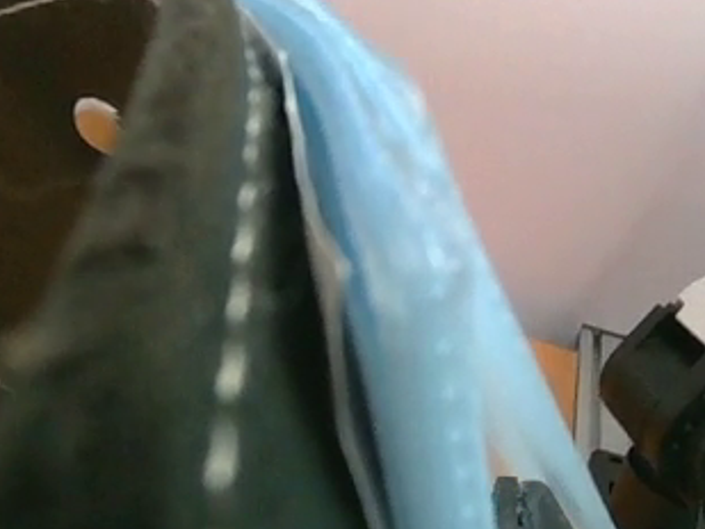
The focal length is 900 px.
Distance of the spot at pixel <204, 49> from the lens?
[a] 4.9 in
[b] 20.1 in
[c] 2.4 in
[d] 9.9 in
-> [c]
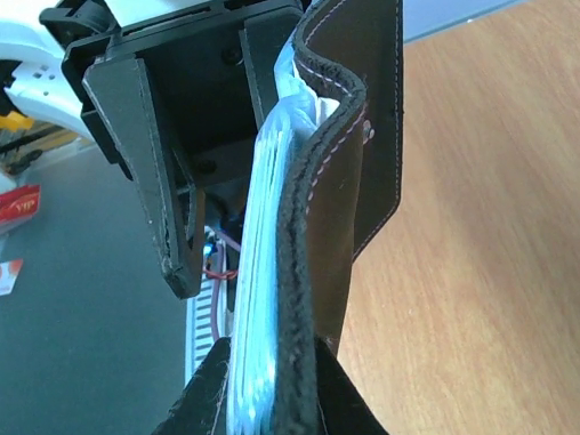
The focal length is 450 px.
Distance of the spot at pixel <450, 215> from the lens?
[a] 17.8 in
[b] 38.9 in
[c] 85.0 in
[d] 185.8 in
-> [a]
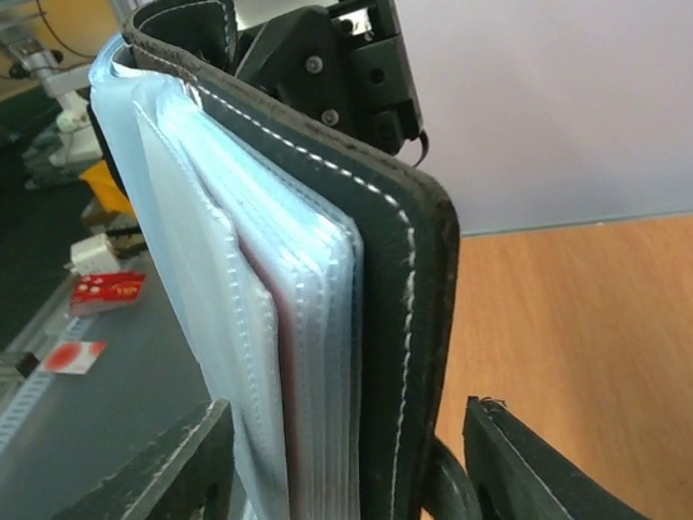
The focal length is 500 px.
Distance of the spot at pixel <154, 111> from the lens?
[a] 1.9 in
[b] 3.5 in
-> [b]
